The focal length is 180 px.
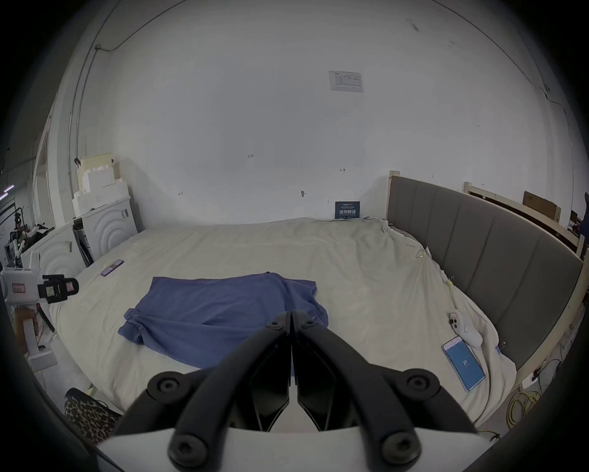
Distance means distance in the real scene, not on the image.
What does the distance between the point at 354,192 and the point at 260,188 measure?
25.71 inches

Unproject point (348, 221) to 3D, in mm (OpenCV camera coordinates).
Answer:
(350, -93, 1113)

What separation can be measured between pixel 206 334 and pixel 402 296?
0.564m

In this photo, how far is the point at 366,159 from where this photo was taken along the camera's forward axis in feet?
3.462

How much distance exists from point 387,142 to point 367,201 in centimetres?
44.9

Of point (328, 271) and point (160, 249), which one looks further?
point (160, 249)

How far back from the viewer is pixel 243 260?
717mm

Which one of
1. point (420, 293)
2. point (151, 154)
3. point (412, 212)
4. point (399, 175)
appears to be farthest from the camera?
point (151, 154)

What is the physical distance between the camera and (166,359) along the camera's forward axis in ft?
0.953

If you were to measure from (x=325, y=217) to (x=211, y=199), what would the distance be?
872 millimetres

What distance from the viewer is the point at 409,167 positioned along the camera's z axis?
3.405 feet

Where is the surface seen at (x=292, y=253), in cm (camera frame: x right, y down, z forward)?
(-0.7, 7.4, 75.2)

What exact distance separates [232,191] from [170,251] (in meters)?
0.607

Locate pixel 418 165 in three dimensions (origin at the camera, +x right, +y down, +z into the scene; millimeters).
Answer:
(914, -521, 1023)

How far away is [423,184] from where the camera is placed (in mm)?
649

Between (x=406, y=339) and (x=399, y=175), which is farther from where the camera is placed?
(x=399, y=175)

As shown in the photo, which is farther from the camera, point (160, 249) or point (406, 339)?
point (160, 249)

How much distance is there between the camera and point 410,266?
561 millimetres

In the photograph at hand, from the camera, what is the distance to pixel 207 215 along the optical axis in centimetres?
128.5

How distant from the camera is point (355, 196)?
3.817 ft

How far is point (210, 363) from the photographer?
0.306 m

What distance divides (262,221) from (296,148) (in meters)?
0.568

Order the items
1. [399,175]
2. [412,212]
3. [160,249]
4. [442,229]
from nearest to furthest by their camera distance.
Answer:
[442,229] < [412,212] < [160,249] < [399,175]
